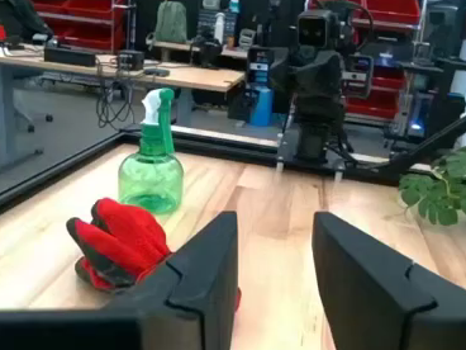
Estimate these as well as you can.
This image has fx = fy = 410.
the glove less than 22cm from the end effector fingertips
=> no
